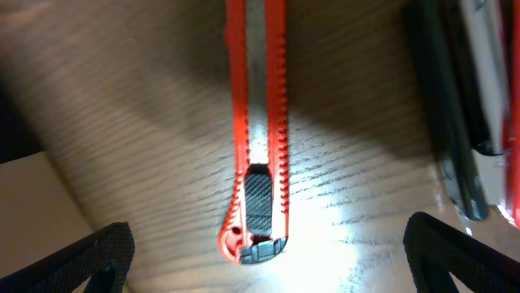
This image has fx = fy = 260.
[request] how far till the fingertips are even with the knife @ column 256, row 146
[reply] About 1.9 inches.
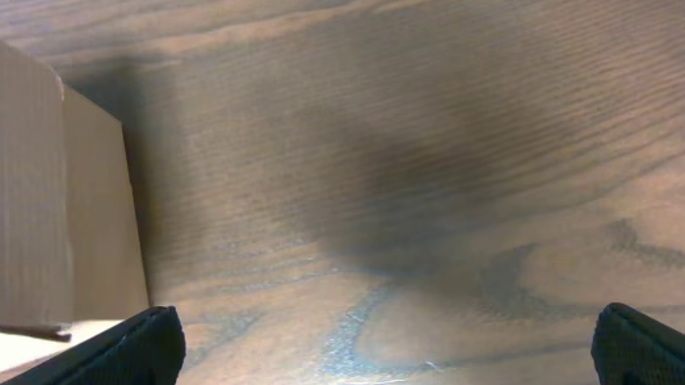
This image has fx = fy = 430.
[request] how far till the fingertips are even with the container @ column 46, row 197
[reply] About 4.0 inches.
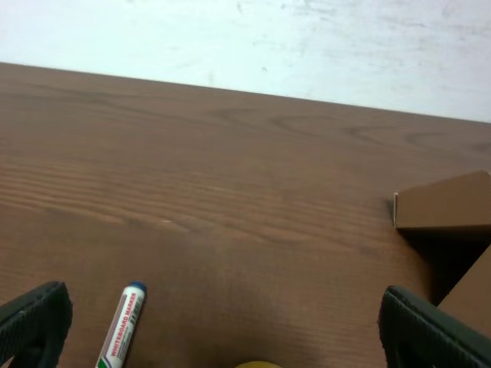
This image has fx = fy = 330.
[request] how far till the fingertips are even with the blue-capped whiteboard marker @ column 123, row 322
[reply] About 3.5 inches.
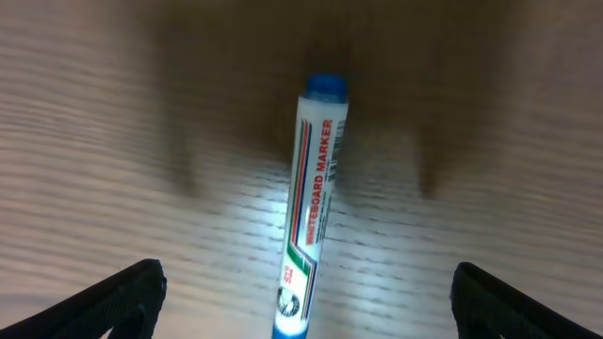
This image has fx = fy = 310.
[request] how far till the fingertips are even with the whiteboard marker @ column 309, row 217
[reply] About 0.7 inches.
